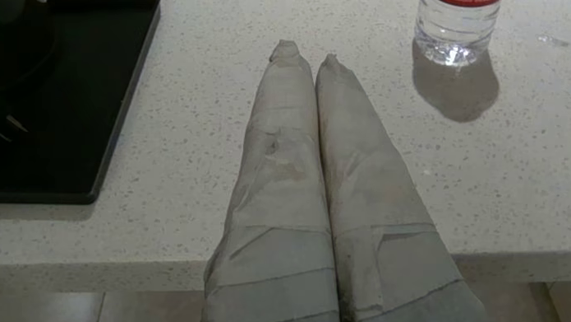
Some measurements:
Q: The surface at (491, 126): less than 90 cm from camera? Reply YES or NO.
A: YES
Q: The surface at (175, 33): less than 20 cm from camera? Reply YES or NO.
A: NO
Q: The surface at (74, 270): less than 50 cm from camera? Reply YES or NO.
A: YES
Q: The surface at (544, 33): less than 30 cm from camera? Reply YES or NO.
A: NO
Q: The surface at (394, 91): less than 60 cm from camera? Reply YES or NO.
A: YES
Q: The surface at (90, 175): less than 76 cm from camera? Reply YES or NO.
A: YES
